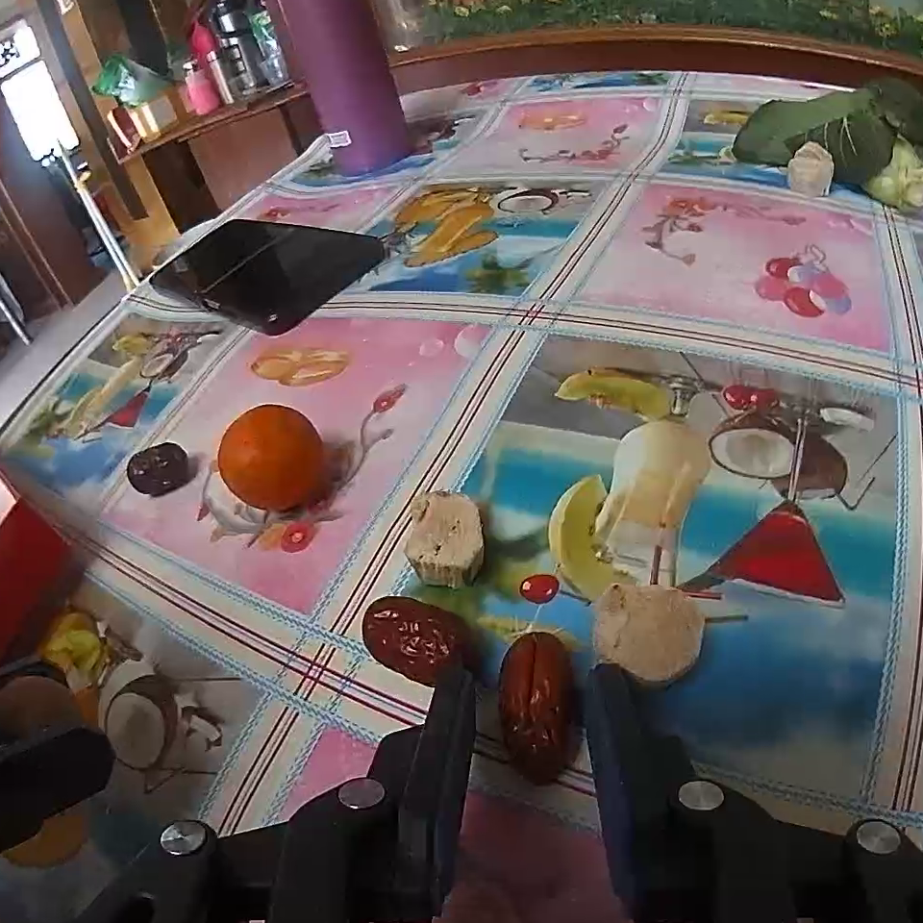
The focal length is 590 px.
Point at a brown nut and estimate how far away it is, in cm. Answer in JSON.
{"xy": [536, 697], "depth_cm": 11.8}
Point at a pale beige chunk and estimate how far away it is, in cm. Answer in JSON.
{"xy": [444, 545], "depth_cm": 14.5}
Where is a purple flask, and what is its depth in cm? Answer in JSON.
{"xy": [337, 46], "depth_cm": 29.7}
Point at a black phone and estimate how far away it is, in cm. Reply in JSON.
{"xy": [263, 276], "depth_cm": 26.9}
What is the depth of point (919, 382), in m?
0.166
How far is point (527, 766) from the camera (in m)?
0.116
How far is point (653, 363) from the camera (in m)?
0.189
